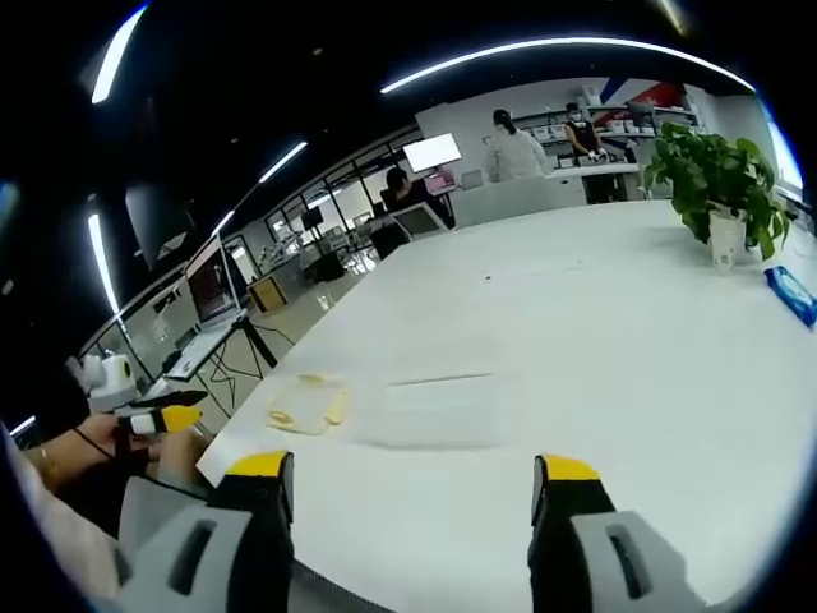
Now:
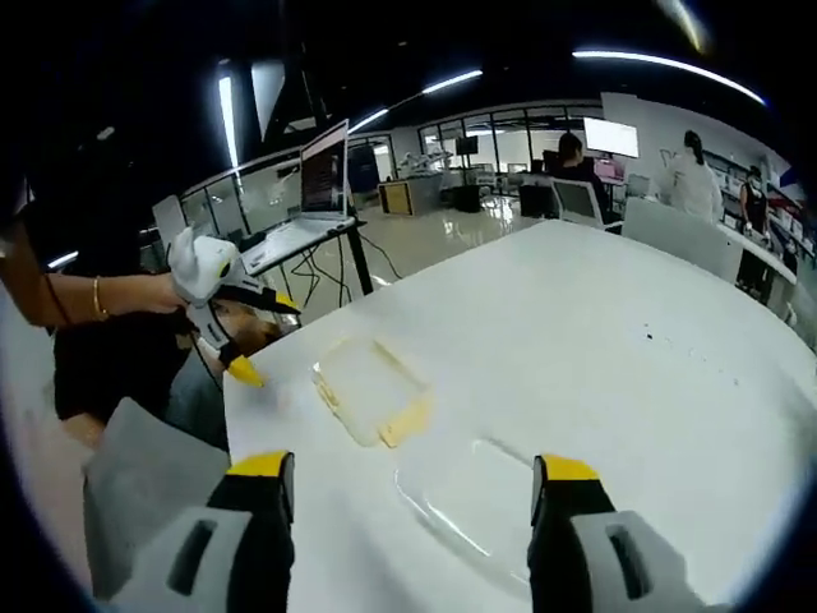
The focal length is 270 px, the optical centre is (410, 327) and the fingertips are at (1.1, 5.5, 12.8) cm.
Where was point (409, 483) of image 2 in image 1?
[362, 434]
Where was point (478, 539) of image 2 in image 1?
[432, 435]
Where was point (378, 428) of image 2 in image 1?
[325, 417]
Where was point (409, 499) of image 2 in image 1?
[368, 442]
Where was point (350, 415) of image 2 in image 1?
[304, 423]
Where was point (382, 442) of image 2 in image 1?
[330, 425]
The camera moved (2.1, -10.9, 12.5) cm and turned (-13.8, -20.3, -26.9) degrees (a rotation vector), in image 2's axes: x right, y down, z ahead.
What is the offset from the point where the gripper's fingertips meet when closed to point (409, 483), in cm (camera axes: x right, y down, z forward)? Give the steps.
Same point in image 1: (362, 434)
Lens distortion: too large to triangulate
Depth ≈ 23.0 cm
Right of the camera ≈ -0.1 cm
Down from the camera ≈ 15.1 cm
Offset = (right, down, depth) − fingertips = (-0.1, 15.1, 23.0) − (1.1, 5.5, 12.8) = (-1.2, 9.6, 10.2) cm
Would closing now pinch that exact spot? no
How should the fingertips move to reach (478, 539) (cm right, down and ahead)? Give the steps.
Same point in image 1: (432, 435)
Lens distortion: too large to triangulate
Depth ≈ 17.1 cm
Right of the camera ≈ 5.7 cm
Down from the camera ≈ 18.0 cm
Offset = (right, down, depth) − fingertips = (5.7, 18.0, 17.1) − (1.1, 5.5, 12.8) = (4.6, 12.5, 4.3) cm
Would closing now pinch that exact spot? no
